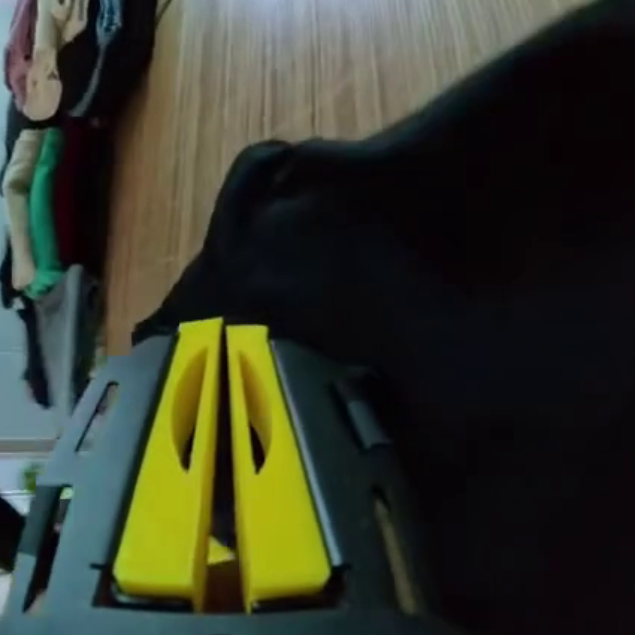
### Find the distance between pixel (477, 56) and the camera. [centimetres]
approximately 16.6 cm

### For pixel (281, 550) and pixel (81, 321), which is farther from the camera?
pixel (81, 321)

### what depth is pixel (93, 333) at
[centimetres]
approximately 76.7 cm

### Pixel (78, 85) — depth in centimetres?
approximately 70.0 cm

### Estimate the camera's range to pixel (109, 47). [centimetres]
approximately 62.4 cm

### From this vantage point, how far off is pixel (100, 29) in centimetres?
approximately 60.1 cm

